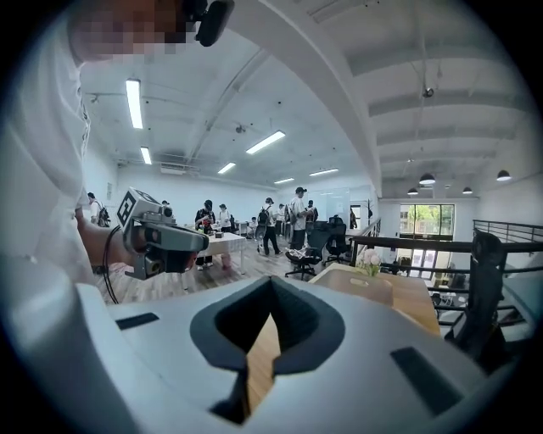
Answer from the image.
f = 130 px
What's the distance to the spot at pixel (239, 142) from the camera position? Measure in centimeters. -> Close to 390.7 cm.
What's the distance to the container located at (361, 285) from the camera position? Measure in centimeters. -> Close to 41.7 cm.
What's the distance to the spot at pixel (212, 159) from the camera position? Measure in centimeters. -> Close to 494.2 cm.
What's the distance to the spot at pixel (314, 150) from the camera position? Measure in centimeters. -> Close to 447.6 cm.
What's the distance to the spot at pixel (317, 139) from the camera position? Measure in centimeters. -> Close to 373.7 cm.
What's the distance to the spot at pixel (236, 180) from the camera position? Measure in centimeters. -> Close to 580.0 cm.
